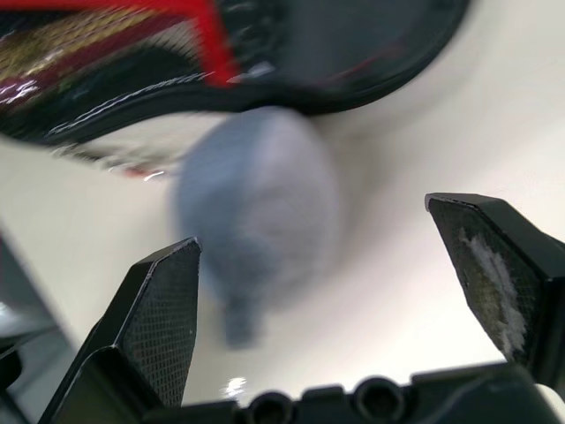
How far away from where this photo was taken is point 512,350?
0.071m

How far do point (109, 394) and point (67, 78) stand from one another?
0.536 feet

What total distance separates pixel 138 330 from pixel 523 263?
0.073 meters

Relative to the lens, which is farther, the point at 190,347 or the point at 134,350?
the point at 190,347

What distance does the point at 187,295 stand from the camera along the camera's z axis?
0.090 metres

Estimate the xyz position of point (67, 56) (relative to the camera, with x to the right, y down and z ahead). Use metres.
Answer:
(-0.103, -0.076, 0.168)

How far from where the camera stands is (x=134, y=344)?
0.209ft

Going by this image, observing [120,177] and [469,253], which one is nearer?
[469,253]

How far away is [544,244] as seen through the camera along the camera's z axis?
0.213 ft

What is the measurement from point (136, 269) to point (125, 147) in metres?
0.118

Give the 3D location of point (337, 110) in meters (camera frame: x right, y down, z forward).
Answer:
(0.032, -0.053, 0.184)

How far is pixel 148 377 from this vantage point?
66mm

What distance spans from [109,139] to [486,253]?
171 millimetres

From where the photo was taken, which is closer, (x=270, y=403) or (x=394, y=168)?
(x=270, y=403)

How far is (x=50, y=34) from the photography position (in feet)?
0.546

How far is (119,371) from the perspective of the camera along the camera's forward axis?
6.2cm

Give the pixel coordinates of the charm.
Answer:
(256,212)

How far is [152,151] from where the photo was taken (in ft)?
0.583
